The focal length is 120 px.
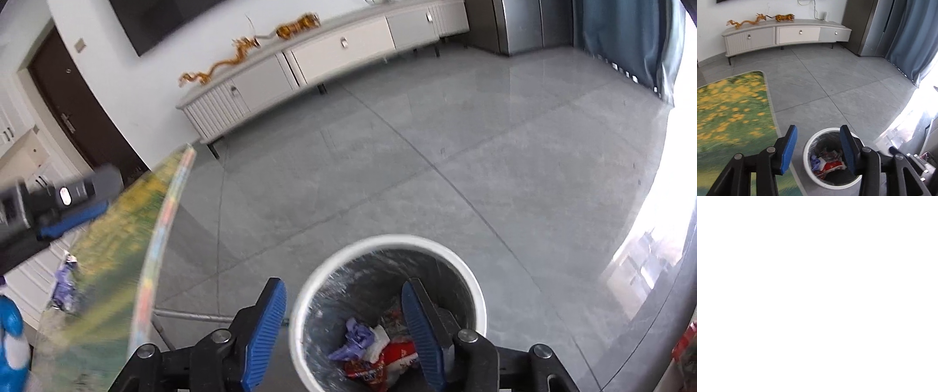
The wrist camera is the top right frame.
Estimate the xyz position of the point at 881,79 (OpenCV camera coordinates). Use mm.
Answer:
(874, -257, 1378)

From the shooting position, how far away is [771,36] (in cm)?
113.0

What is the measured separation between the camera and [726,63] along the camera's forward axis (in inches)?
42.68

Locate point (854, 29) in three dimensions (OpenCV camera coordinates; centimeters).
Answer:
(59.4, -110.1, 154.3)

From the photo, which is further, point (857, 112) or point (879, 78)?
point (879, 78)

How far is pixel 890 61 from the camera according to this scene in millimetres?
1912

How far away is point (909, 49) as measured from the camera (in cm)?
142.7

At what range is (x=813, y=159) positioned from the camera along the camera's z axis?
0.45 meters

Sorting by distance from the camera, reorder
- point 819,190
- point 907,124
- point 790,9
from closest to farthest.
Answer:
point 819,190
point 907,124
point 790,9

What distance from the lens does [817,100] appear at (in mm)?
912

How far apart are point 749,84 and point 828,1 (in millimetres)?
1826

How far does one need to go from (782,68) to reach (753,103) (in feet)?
3.23

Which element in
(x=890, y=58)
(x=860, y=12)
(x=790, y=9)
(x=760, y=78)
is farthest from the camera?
(x=890, y=58)

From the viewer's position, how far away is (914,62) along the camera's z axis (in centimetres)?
142.5

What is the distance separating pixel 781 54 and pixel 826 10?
1.01m

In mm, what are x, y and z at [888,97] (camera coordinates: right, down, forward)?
(800, -8, 1125)

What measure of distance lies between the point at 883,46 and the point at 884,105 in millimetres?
1389

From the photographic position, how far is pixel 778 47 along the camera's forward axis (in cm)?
148.9

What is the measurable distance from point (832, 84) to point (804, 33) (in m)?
0.80

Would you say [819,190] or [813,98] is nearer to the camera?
[819,190]

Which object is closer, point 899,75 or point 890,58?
point 899,75

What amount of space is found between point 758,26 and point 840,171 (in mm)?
1448

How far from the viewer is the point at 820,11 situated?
1.41 m
